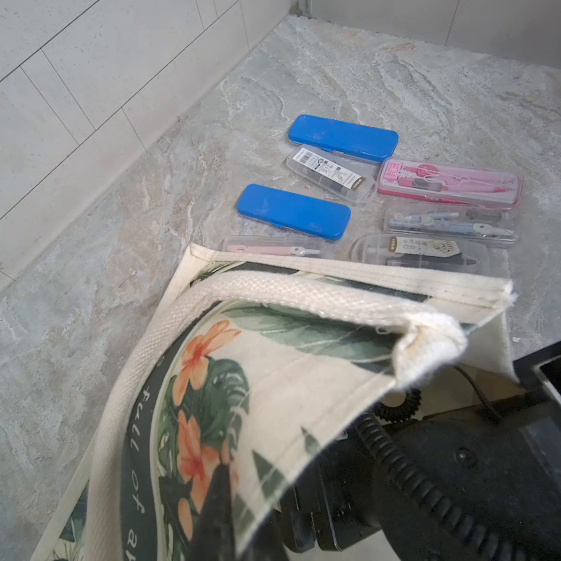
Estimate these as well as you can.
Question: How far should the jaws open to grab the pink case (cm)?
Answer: 4.8 cm

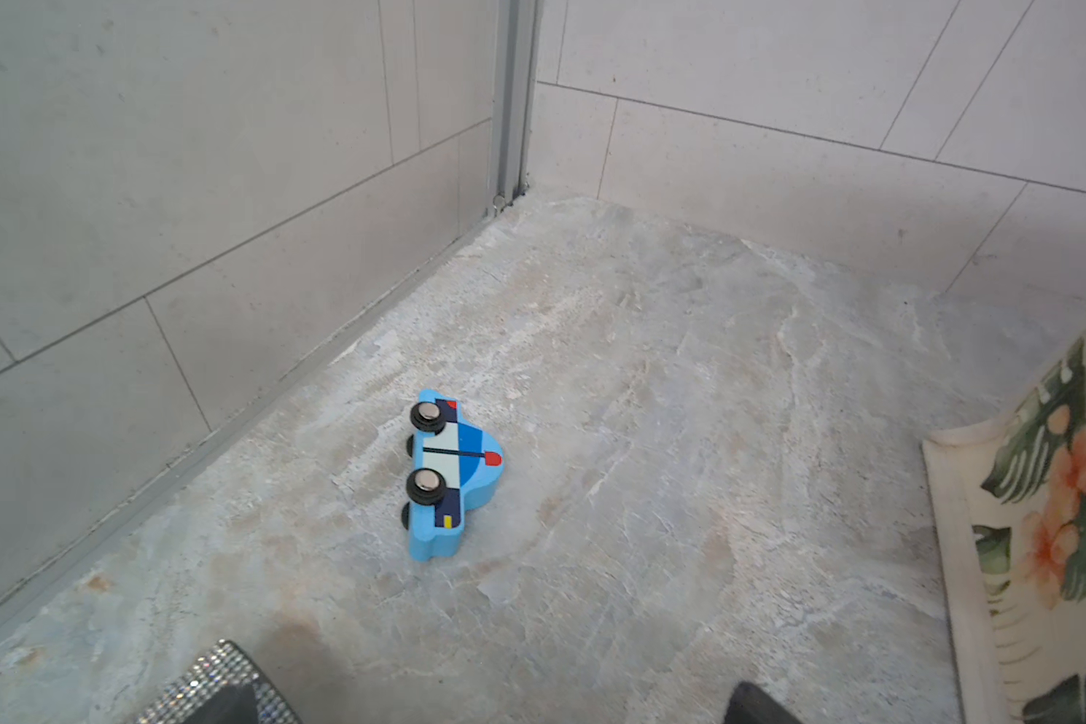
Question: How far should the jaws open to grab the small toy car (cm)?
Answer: 3.8 cm

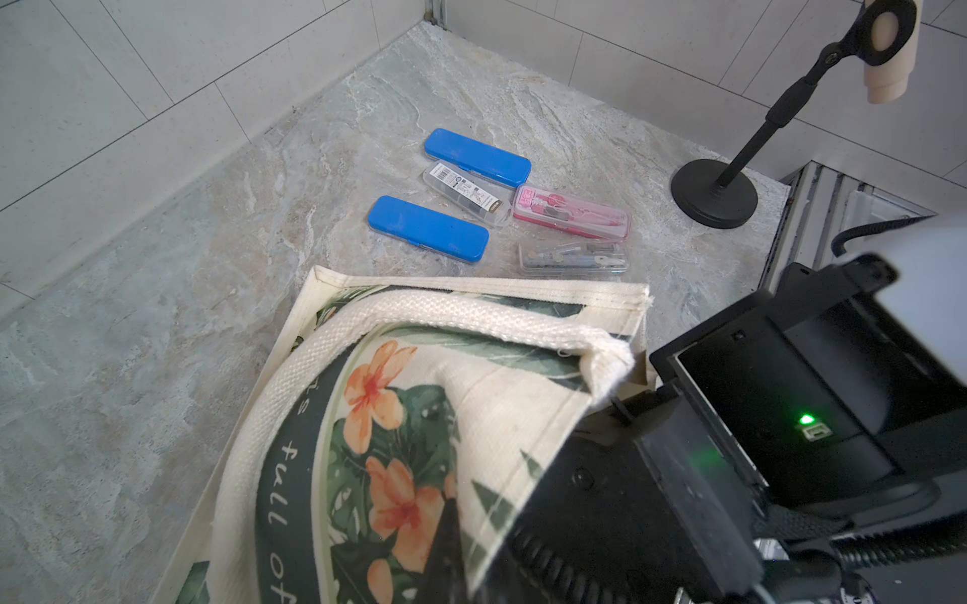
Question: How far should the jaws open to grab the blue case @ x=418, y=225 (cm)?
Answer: 5.1 cm

